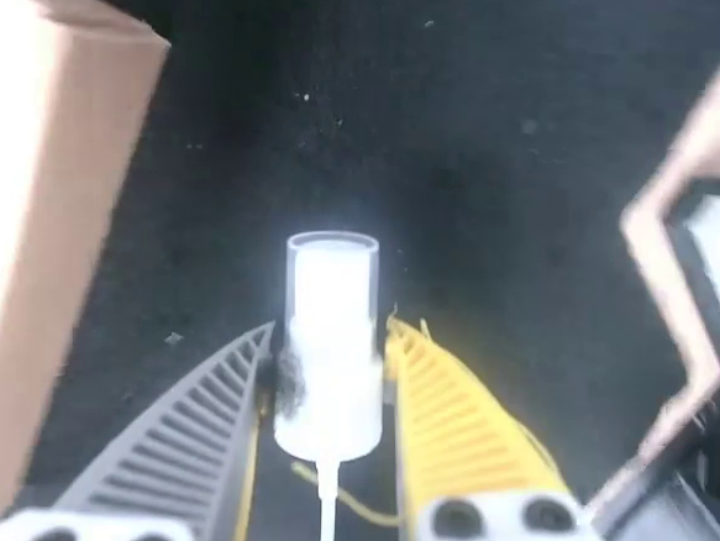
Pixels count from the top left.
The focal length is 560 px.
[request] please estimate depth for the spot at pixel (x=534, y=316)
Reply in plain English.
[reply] Seen from the camera, the spot at pixel (x=534, y=316) lies at a depth of 17.4 cm.
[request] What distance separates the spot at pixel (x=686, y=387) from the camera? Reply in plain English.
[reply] The camera sees the spot at pixel (x=686, y=387) at a depth of 18.1 cm.
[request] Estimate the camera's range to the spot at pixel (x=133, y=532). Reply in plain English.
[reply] The depth of the spot at pixel (x=133, y=532) is 7.1 cm.
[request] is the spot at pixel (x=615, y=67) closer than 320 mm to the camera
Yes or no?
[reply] yes
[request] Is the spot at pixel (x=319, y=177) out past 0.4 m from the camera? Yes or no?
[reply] no
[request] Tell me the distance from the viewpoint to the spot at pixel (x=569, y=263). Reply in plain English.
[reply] The spot at pixel (x=569, y=263) sits 16.9 cm from the camera.
